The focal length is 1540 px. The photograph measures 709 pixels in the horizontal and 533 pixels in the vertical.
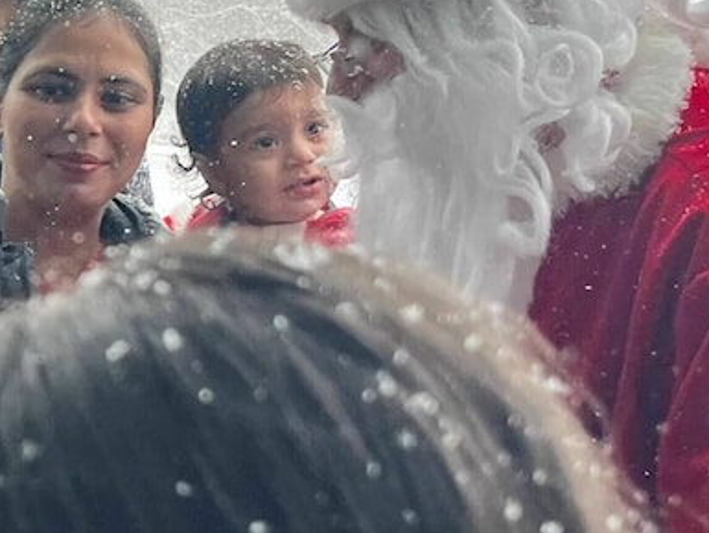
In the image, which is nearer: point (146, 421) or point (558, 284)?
point (146, 421)

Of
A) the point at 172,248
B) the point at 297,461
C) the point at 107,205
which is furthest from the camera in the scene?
the point at 107,205

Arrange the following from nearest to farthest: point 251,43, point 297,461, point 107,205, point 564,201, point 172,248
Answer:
point 297,461
point 172,248
point 564,201
point 107,205
point 251,43

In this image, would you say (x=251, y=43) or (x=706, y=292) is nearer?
(x=706, y=292)

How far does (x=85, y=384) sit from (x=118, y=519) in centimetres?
6

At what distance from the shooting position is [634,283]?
1.77m

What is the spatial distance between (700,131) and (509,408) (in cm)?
123

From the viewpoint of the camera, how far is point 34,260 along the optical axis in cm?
222

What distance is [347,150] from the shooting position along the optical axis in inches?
87.5

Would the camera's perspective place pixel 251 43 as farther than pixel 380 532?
Yes

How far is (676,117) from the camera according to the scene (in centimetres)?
186

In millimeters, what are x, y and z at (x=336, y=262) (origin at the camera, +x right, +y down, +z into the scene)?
(-8, -2, 695)

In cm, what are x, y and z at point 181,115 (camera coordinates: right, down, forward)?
(-39, -34, 345)

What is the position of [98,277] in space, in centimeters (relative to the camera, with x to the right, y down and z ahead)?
(-11, 0, 67)

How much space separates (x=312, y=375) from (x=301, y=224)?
2.72 metres

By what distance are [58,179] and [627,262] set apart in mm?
1068

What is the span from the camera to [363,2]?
7.11ft

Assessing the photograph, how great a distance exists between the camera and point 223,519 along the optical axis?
1.86ft

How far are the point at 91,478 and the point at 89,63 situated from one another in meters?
2.09

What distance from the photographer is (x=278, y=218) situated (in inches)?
130

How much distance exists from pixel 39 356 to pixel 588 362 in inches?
48.2

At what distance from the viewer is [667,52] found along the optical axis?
1.98 m

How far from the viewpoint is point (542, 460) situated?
2.17ft
